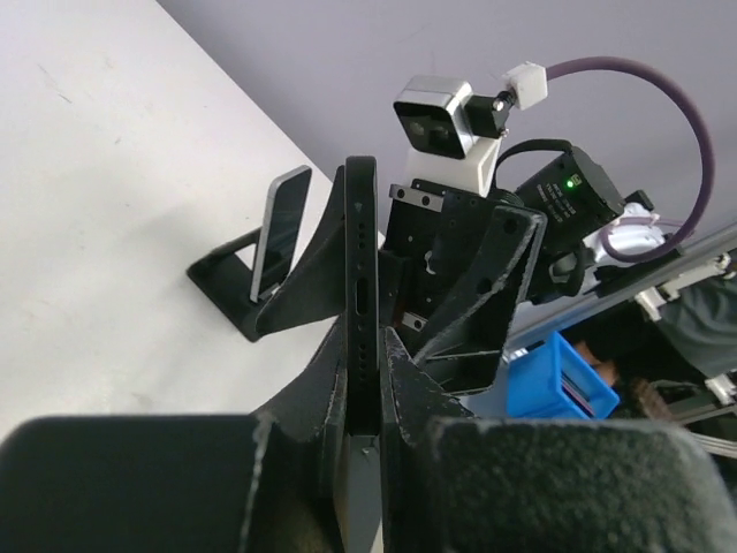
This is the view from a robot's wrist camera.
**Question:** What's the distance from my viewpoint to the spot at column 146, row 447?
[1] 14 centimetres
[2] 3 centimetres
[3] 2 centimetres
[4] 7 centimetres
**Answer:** [2]

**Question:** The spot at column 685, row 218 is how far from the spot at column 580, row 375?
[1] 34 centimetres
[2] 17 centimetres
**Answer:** [1]

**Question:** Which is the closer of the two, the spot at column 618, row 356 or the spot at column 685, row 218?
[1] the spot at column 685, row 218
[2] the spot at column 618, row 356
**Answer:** [1]

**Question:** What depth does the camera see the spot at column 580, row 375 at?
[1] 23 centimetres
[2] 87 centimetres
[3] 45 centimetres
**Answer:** [2]

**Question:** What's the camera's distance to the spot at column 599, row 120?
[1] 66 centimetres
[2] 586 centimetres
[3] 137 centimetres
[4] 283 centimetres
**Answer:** [1]

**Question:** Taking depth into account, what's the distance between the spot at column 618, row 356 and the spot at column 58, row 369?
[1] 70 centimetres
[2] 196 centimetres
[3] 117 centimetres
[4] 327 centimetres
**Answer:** [2]

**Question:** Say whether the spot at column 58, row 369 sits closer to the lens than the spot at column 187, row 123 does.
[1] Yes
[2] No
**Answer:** [1]

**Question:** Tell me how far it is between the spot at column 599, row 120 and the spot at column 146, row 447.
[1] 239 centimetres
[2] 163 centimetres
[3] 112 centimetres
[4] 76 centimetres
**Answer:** [4]

